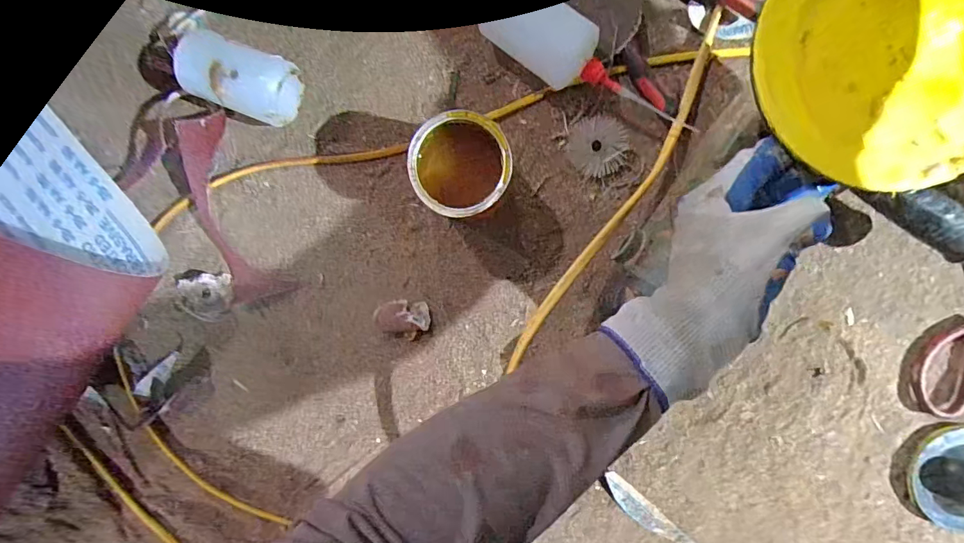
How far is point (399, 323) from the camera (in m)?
0.408
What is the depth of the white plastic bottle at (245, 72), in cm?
39.7
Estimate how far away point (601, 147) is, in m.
0.394
